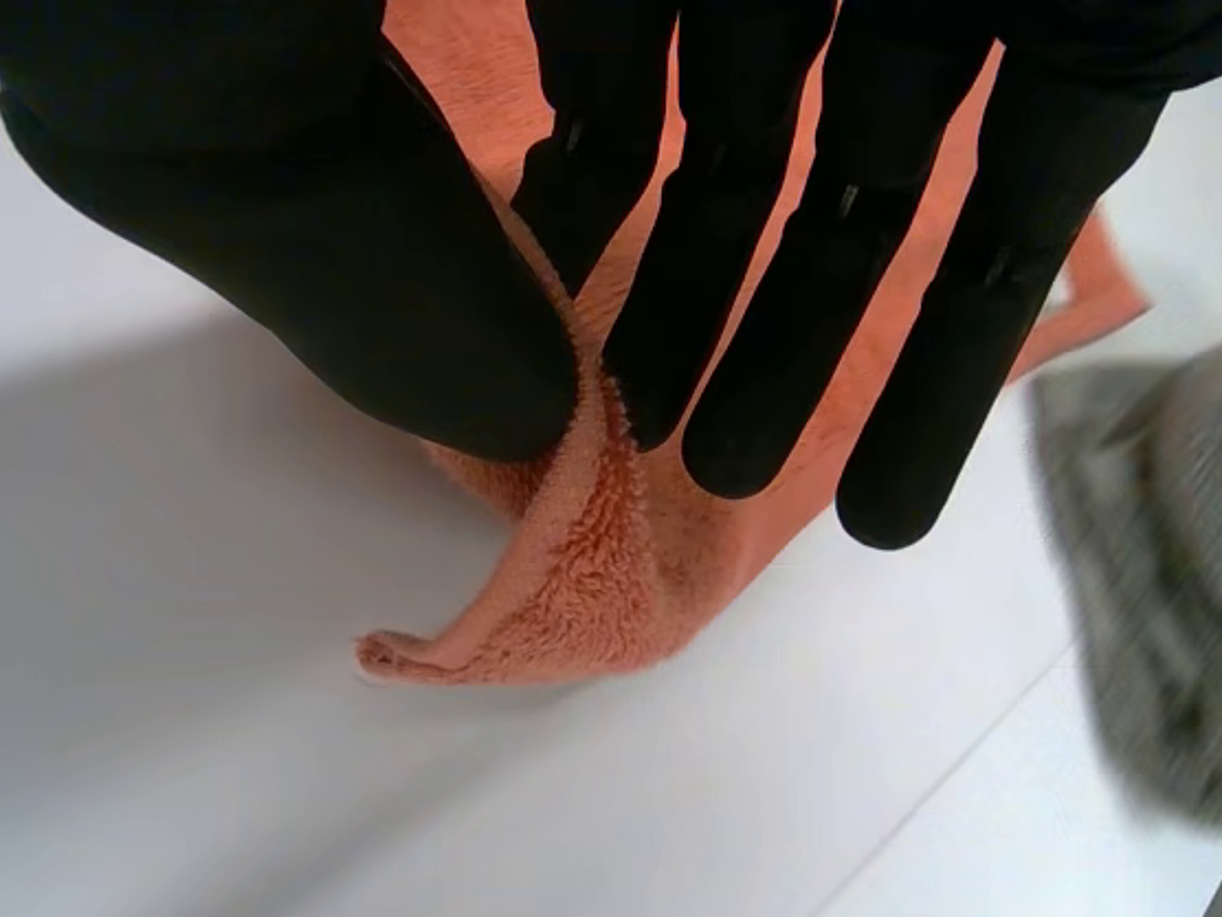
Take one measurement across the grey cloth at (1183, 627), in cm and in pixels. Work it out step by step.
Real size ≈ 16.0 cm
Edges: (1183, 366), (1183, 812)
Size in the image = 812 - 366 = 446 px
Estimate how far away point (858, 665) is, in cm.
25.9
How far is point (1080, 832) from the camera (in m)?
0.30
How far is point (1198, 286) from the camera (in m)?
0.45
